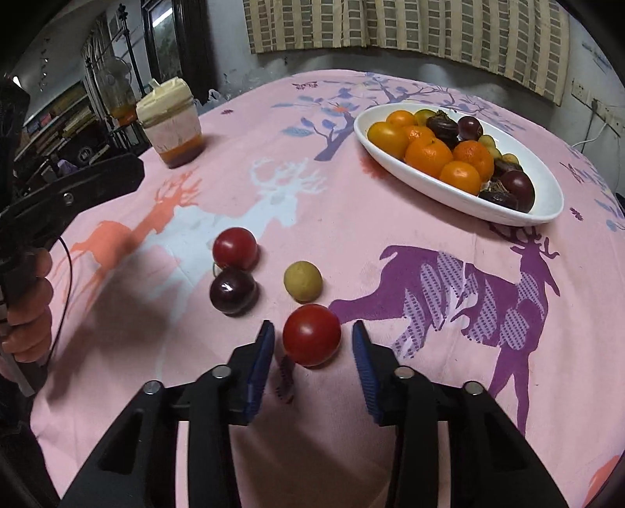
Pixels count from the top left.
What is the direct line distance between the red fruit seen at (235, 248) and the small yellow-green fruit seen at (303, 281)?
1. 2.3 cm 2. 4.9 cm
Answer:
2
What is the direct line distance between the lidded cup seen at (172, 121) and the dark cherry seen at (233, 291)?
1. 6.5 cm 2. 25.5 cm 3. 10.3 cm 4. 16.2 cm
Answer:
2
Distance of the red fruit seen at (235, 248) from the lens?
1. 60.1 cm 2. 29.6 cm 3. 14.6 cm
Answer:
3
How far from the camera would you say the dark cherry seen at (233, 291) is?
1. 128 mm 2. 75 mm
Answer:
1
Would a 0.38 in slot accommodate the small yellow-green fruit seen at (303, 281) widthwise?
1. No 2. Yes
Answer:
1
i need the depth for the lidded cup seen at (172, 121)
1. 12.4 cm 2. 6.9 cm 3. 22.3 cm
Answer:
3
